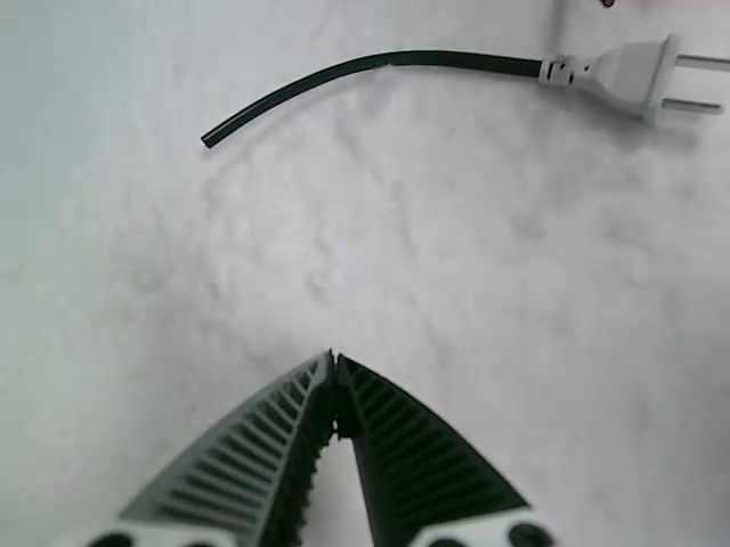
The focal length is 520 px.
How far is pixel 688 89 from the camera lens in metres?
0.14

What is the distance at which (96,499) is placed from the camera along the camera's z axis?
16.3 cm

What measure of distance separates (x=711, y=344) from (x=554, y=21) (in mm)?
96

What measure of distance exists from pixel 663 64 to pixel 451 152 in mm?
59

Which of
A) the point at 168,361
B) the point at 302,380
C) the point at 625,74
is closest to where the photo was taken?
the point at 302,380

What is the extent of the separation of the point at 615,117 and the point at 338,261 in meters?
0.09

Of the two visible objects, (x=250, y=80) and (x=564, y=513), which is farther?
(x=250, y=80)

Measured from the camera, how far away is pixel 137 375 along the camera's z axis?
0.550 ft

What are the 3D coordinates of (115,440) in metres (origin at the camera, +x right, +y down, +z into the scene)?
(-0.076, 0.055, 0.165)

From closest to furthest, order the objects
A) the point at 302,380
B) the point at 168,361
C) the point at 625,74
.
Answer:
1. the point at 302,380
2. the point at 625,74
3. the point at 168,361

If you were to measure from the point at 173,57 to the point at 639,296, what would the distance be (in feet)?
0.55

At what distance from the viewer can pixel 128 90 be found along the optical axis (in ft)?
0.61

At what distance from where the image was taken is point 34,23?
20.3 centimetres

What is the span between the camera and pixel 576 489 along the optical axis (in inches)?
5.16

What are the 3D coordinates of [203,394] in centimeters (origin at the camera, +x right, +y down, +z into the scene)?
(-4.7, 3.9, 16.0)

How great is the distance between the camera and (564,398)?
0.14m

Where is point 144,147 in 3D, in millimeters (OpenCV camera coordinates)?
(-73, -42, 181)

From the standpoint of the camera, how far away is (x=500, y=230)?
0.14 metres

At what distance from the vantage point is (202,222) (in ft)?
0.56

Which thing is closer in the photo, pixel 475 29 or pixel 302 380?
pixel 302 380

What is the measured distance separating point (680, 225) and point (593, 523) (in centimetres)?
7.9

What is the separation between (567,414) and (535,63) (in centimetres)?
9.7
